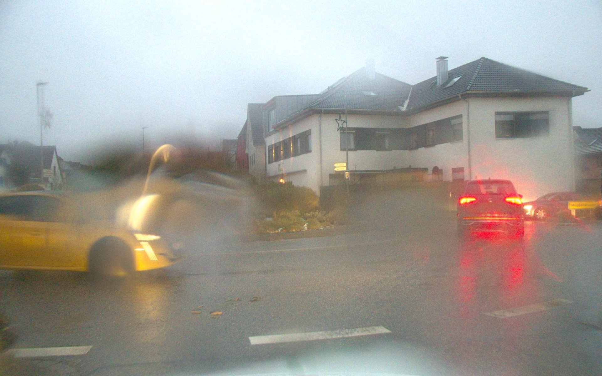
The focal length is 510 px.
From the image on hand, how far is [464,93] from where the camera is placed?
33.1m

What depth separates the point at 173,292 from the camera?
7374 millimetres

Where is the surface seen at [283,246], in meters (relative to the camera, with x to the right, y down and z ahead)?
(-0.55, 1.42, 12.36)

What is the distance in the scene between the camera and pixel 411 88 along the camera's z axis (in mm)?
45053

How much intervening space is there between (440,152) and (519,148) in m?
5.37

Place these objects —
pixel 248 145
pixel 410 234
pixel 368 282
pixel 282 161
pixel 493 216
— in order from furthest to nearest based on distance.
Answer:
pixel 248 145, pixel 282 161, pixel 410 234, pixel 493 216, pixel 368 282

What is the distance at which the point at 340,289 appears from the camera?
7466mm

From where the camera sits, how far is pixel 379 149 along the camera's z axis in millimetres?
39821

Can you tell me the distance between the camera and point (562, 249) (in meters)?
11.3

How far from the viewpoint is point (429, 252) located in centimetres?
1101

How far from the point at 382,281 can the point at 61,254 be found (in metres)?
5.16

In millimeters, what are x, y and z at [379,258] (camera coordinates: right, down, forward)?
(1525, 1441, 10465)

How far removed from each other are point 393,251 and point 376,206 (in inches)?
912

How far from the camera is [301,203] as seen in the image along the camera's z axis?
61.2ft

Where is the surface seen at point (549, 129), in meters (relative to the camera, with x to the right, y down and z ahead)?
(16.33, -3.52, 33.99)

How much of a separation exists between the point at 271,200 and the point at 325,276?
276 inches

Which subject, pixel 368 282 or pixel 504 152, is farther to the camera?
pixel 504 152

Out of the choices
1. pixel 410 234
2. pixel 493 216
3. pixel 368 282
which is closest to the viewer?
pixel 368 282

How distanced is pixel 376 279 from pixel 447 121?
29.7m

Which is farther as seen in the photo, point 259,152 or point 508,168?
point 259,152

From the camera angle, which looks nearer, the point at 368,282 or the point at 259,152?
the point at 368,282

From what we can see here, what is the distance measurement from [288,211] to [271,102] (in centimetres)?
3534

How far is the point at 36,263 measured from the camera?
825cm
